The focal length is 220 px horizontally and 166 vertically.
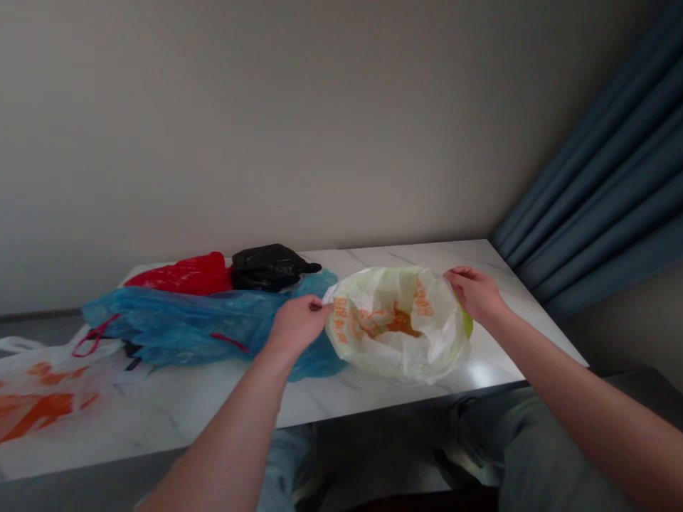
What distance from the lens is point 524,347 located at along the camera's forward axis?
235mm

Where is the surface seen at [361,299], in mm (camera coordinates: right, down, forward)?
(40, 112, 442)

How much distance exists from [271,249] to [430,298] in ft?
1.60

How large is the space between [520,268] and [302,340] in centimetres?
72.3

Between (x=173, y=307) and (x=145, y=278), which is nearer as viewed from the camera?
(x=173, y=307)

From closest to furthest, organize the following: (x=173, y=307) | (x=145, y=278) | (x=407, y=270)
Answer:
(x=407, y=270)
(x=173, y=307)
(x=145, y=278)

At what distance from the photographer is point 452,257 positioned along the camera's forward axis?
759 millimetres

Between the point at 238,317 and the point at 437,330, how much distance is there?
0.42 m

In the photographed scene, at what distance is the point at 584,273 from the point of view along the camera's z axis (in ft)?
1.41

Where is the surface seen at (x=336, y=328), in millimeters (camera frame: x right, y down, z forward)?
(-7, 161, 385)

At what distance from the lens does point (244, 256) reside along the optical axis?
67.6 cm

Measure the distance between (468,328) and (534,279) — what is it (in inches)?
18.45

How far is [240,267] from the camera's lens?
0.66m

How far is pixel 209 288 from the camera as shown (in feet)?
2.14

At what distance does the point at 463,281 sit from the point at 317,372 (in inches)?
15.19

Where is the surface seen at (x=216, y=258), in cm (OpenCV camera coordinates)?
(-33.4, 1.2, 74.2)

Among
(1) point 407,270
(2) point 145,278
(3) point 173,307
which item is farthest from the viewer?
(2) point 145,278

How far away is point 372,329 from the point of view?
0.48m

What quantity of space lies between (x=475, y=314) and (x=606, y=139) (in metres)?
0.52

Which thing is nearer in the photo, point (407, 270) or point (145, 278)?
point (407, 270)

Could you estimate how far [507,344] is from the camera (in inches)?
10.18

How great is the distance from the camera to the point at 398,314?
54.6cm
